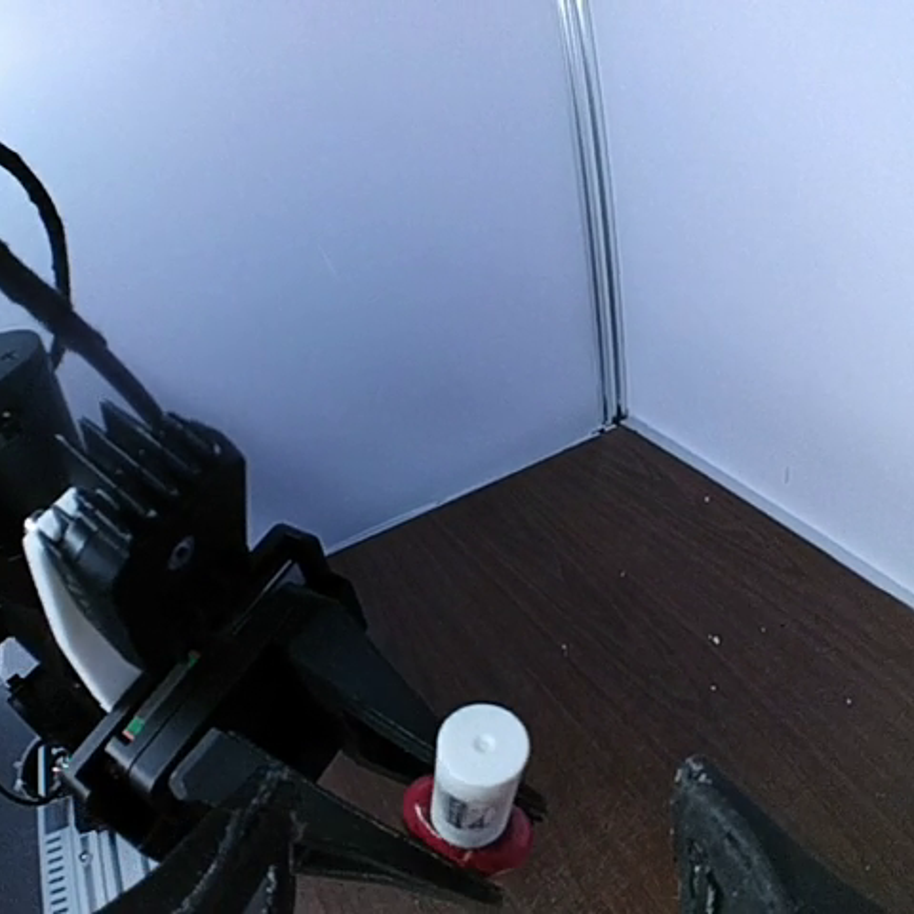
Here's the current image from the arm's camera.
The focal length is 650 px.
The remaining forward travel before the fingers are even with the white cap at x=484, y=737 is 0.4 inches.
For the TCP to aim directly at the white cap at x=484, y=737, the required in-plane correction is 0.0 inches right and 0.2 inches up.
